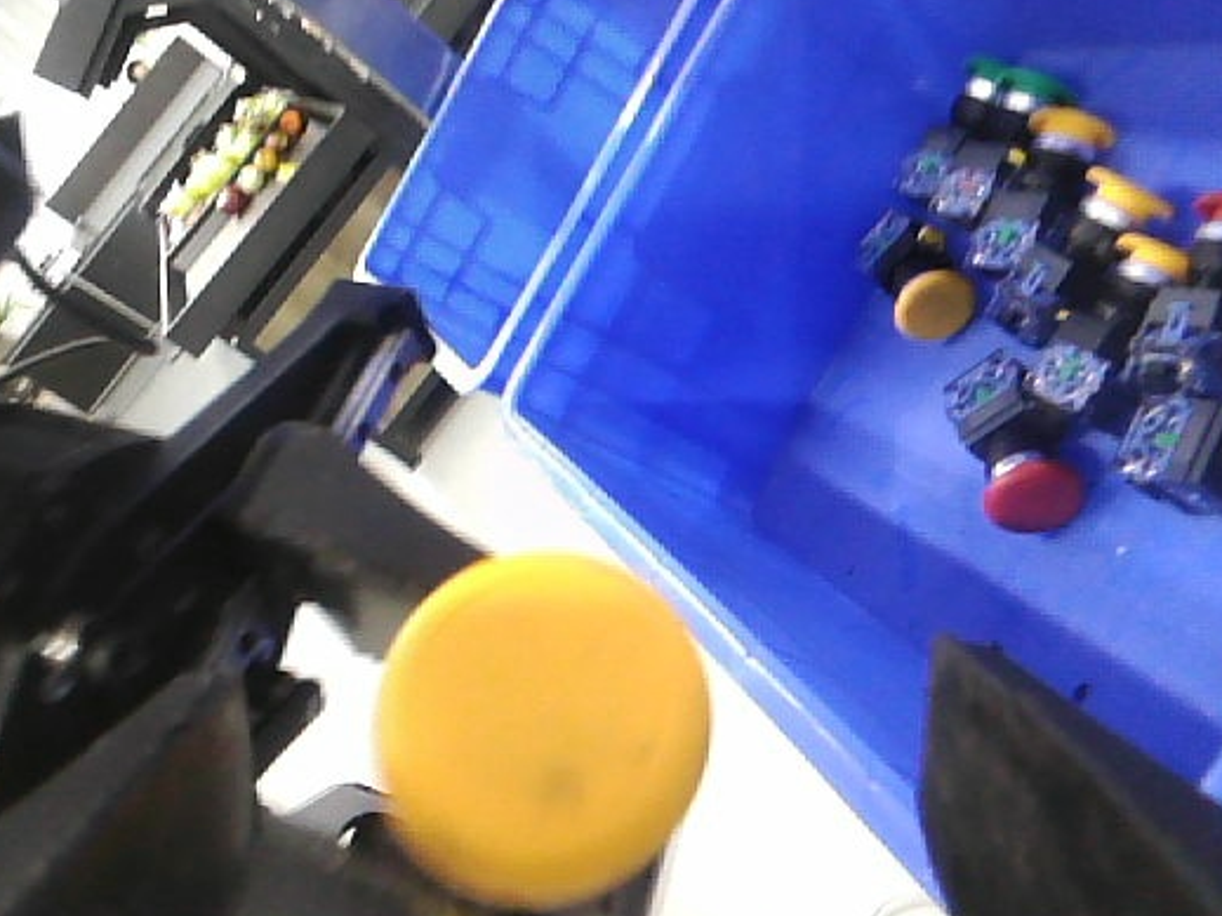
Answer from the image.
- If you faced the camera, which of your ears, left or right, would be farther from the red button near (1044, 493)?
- Right
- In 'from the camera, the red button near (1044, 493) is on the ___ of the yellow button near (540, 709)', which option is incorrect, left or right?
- Left
